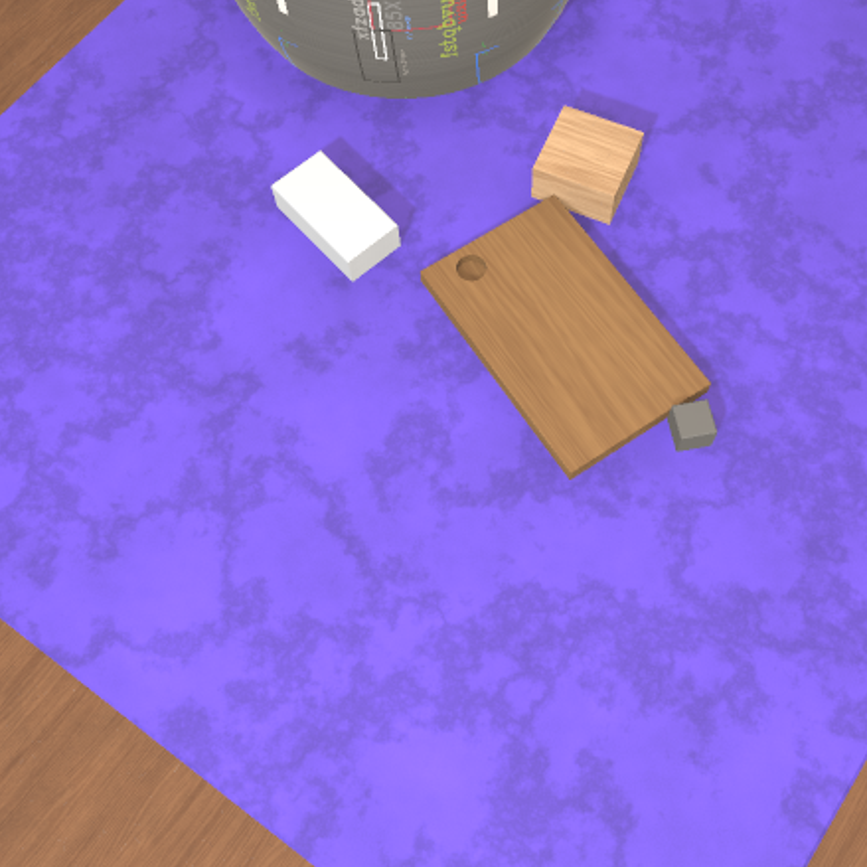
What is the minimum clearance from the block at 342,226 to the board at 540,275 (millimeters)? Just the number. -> 27
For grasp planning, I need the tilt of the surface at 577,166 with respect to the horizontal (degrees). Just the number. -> 0
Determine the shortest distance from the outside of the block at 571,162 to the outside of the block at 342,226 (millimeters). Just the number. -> 88
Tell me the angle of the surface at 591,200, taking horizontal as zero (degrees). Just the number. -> 89
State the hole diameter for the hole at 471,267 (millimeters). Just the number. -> 18
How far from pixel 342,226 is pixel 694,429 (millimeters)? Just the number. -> 239
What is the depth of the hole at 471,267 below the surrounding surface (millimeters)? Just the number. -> 7
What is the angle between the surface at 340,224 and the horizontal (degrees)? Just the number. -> 0
